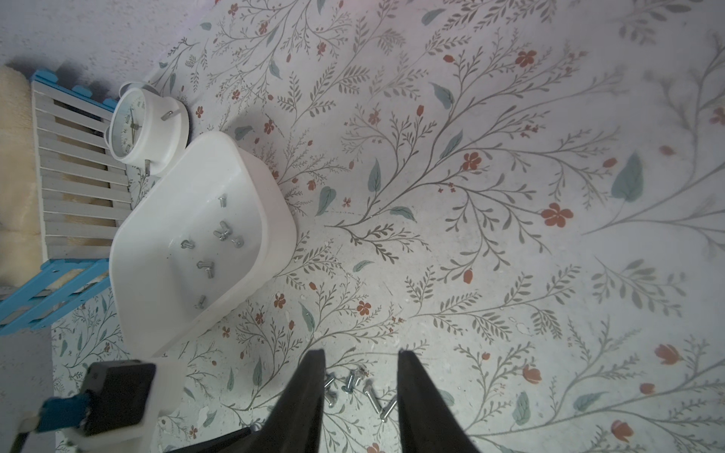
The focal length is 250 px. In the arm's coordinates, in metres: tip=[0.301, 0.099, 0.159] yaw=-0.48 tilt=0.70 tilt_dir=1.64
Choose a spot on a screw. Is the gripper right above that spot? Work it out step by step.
Screw: pixel (368, 392)
Going straight down, the gripper lands at: (427, 301)
Gap right in the image ≈ -0.056 m
Gap up in the image ≈ -0.081 m
Image right, in the arm's axes = (cos(yaw), sin(yaw)) = (cos(-0.48), sin(-0.48)) = (0.887, -0.462)
Image up, in the arm's axes = (-sin(yaw), cos(yaw)) = (0.462, 0.887)
Move = gap right · image right + gap up · image up = -0.056 · (0.887, -0.462) + (-0.081) · (0.462, 0.887) = (-0.087, -0.046) m
New position = tip + move = (0.301, 0.099) + (-0.087, -0.046) = (0.214, 0.053) m
Length of the move = √((-0.087)² + (-0.046)²) = 0.098 m
Lined up (within 0.02 m)? 0.098 ≥ 0.02, so no
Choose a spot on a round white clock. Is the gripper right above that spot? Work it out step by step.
Round white clock: pixel (147, 133)
Going straight down, the gripper lands at: (427, 301)
Gap right in the image ≈ -0.350 m
Gap up in the image ≈ 0.189 m
Image right, in the arm's axes = (cos(yaw), sin(yaw)) = (cos(-0.48), sin(-0.48)) = (0.887, -0.462)
Image up, in the arm's axes = (-sin(yaw), cos(yaw)) = (0.462, 0.887)
Move = gap right · image right + gap up · image up = -0.350 · (0.887, -0.462) + 0.189 · (0.462, 0.887) = (-0.223, 0.329) m
New position = tip + move = (0.301, 0.099) + (-0.223, 0.329) = (0.078, 0.428) m
Length of the move = √((-0.223)² + 0.329²) = 0.397 m
Lined up (within 0.02 m)? 0.397 ≥ 0.02, so no
